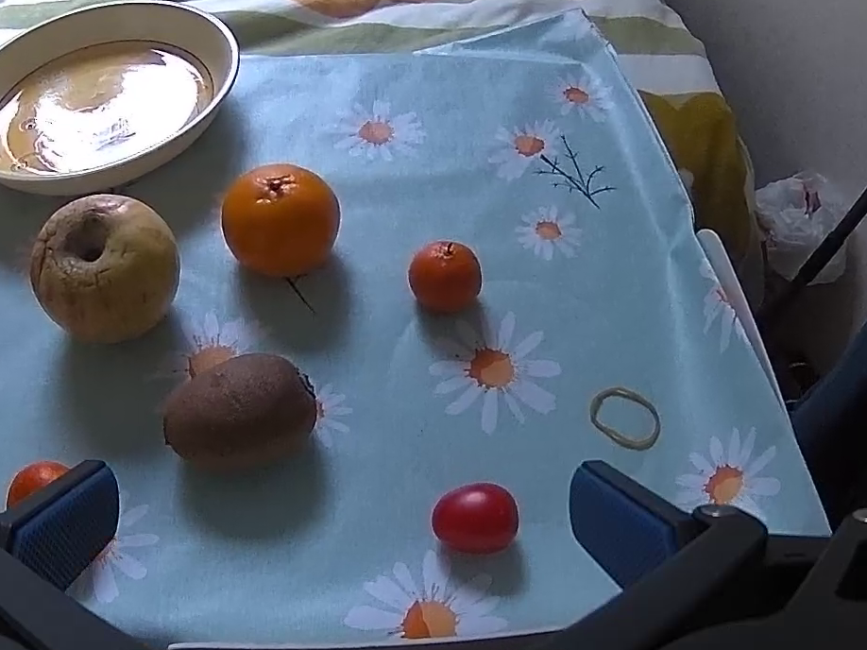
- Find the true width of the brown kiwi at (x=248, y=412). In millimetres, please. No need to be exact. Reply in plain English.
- 45 millimetres wide.
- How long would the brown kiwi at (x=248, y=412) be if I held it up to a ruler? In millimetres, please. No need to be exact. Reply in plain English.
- Roughly 67 millimetres at its longest.
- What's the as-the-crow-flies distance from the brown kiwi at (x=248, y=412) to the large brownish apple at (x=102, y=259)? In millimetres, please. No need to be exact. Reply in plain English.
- The distance is about 96 millimetres.
